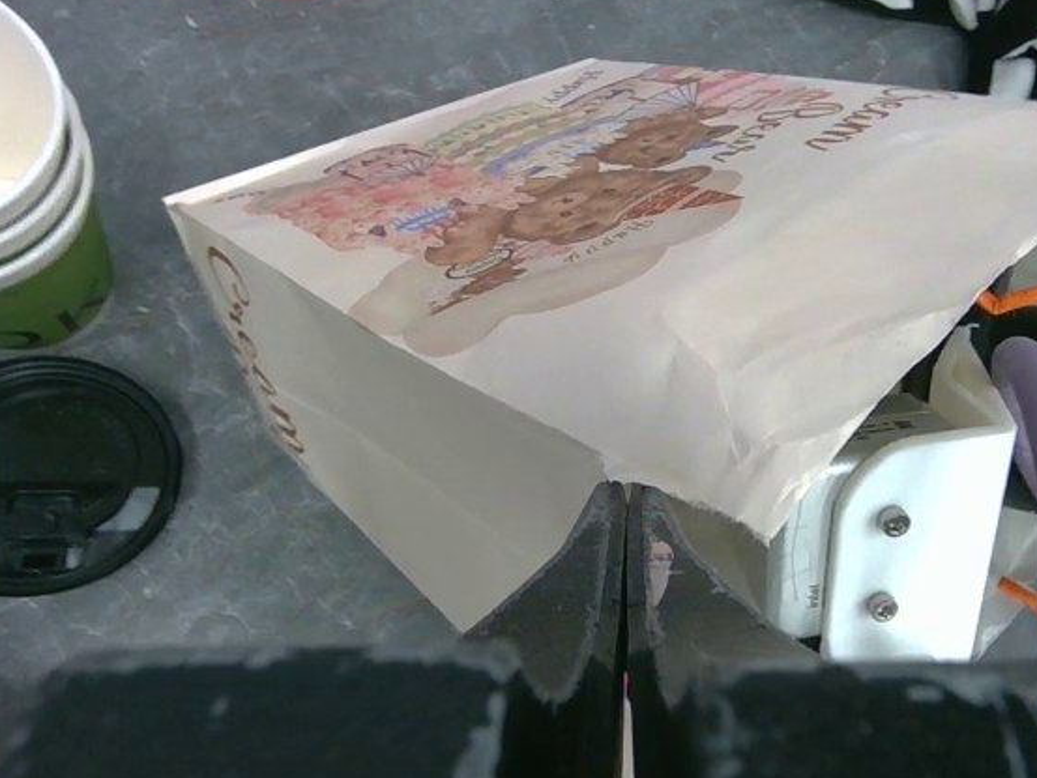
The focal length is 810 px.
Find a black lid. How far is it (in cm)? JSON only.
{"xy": [38, 462], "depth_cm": 31.7}
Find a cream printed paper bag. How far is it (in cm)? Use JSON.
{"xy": [611, 273], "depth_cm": 18.0}
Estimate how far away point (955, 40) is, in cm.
60.7
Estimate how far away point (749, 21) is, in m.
0.535
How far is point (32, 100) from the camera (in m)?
0.245
